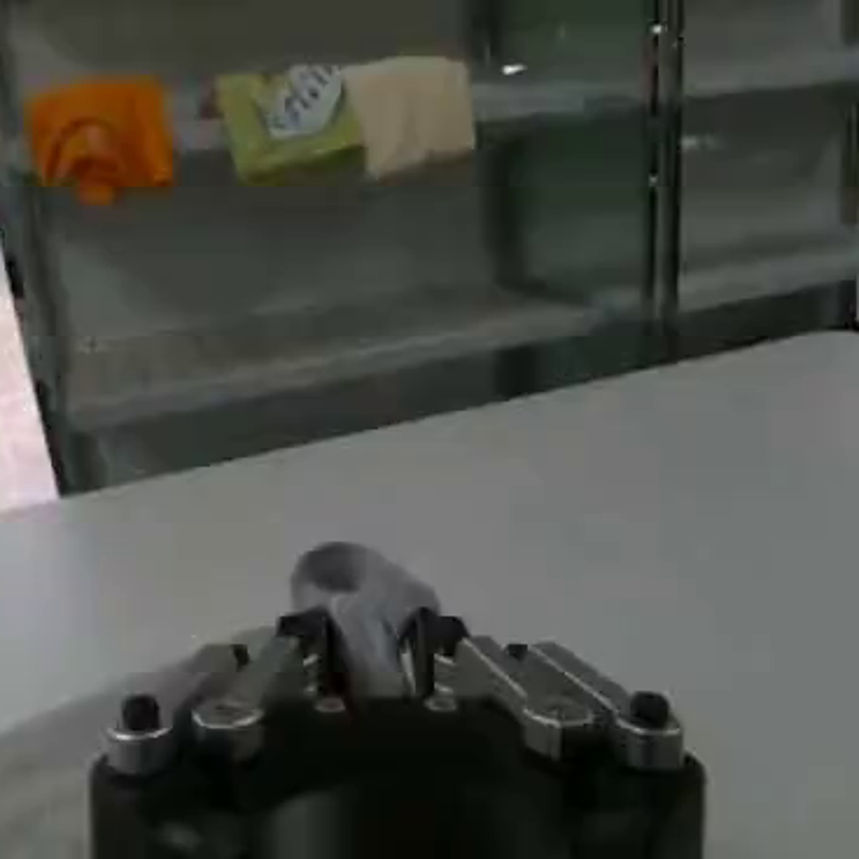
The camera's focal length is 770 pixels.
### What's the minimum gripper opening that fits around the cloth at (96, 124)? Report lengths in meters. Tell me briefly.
The cloth at (96, 124): about 0.18 metres.

